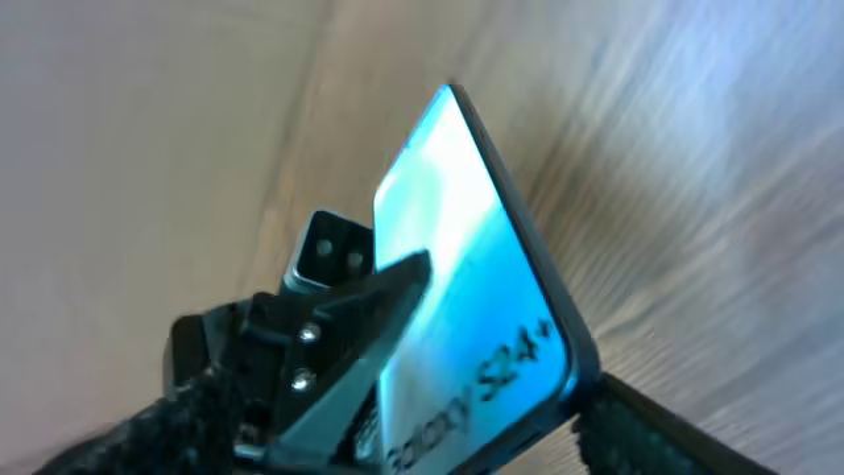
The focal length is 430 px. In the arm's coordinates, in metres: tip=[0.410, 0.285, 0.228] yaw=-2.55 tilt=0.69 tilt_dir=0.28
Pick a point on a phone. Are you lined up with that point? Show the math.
Phone: pixel (462, 251)
Where the gripper would land if it went straight down: (469, 355)
Gap right in the picture: about -0.017 m
Gap up in the picture: about 0.021 m
Picture right, in the arm's axes = (cos(yaw), sin(yaw)) = (cos(-2.55), sin(-2.55)) = (-0.830, -0.558)
Picture up, in the arm's axes = (-sin(yaw), cos(yaw)) = (0.558, -0.830)
Move = gap right * picture right + gap up * picture up = -0.017 * (-0.830, -0.558) + 0.021 * (0.558, -0.830) = (0.026, -0.008) m
Target = tip + move = (0.410, 0.285) + (0.026, -0.008) = (0.436, 0.277) m
Length of the move = sqrt(0.026^2 + (-0.008)^2) = 0.027 m
Lined up (within 0.02 m)? 0.027 >= 0.02, so no
